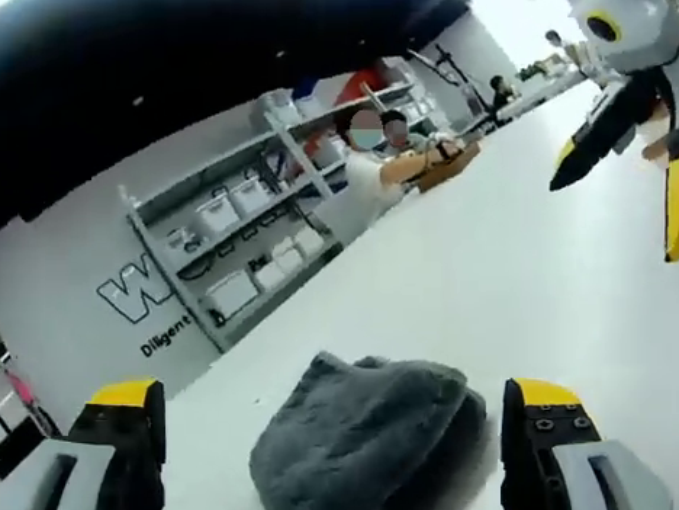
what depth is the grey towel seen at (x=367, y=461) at Around 5.6 inches
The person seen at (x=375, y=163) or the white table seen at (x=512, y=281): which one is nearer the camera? The white table
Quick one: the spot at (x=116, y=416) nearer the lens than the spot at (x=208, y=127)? Yes
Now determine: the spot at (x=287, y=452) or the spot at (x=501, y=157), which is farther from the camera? The spot at (x=501, y=157)
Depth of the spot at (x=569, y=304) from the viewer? Around 8.6 inches
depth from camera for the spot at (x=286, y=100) Around 112.9 inches
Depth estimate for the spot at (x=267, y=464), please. Around 8.7 inches
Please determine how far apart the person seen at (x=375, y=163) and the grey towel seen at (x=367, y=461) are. Around 65.0 inches
